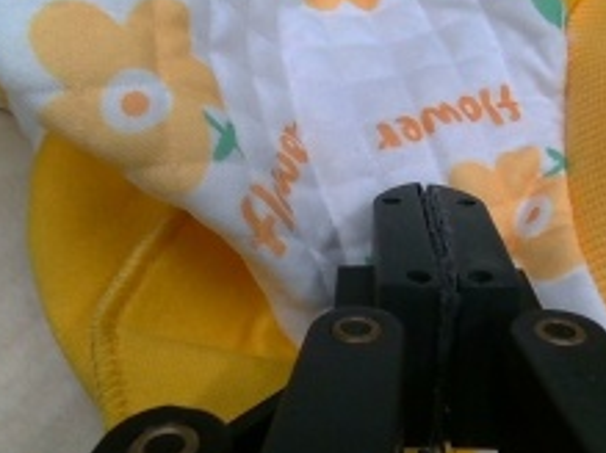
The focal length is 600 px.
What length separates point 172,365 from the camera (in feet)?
0.306

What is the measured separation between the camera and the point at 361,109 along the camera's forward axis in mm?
110

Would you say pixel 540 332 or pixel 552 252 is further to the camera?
pixel 552 252

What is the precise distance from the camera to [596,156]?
95 mm

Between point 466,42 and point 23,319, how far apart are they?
3.81 inches

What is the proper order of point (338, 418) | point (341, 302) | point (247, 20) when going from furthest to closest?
1. point (247, 20)
2. point (341, 302)
3. point (338, 418)

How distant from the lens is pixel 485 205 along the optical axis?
0.094 meters

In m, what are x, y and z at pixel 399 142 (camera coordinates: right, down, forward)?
(0.017, -0.015, 0.105)

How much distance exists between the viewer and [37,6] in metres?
0.083

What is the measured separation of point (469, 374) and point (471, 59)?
0.061m

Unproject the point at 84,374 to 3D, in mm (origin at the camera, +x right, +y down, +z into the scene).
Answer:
(-35, 24, 103)

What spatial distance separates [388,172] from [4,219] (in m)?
0.075

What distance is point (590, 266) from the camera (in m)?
0.093

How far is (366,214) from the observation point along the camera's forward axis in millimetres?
99

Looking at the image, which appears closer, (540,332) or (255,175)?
(540,332)

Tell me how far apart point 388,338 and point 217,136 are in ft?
0.125

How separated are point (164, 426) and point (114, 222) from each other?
0.146ft

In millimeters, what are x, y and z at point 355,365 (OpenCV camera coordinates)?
(6, 15, 65)

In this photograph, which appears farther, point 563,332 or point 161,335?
point 161,335

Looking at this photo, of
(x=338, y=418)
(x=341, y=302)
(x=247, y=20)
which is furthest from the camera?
(x=247, y=20)

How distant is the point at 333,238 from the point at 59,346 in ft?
0.174

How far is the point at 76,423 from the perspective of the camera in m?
0.107

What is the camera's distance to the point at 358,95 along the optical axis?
11.2 centimetres
